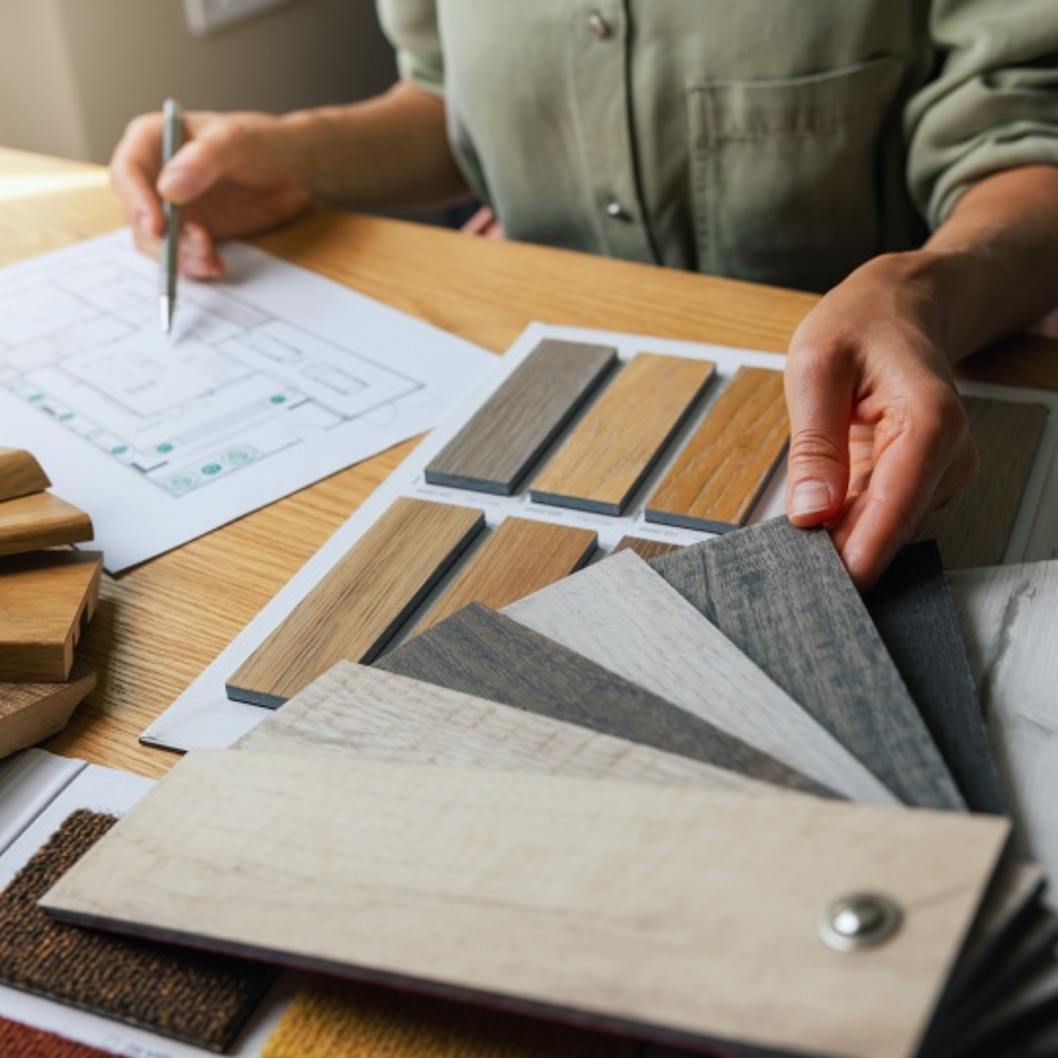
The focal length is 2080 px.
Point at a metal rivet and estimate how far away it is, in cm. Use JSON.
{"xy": [859, 921], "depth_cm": 51.4}
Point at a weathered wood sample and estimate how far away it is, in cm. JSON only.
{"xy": [359, 598], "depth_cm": 74.2}
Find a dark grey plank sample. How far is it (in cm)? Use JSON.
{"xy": [571, 690], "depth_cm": 62.9}
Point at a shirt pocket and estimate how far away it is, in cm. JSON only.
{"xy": [794, 173], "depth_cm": 106.3}
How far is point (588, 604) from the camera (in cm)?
67.9
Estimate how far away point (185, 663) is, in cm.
73.0
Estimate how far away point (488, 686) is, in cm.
63.5
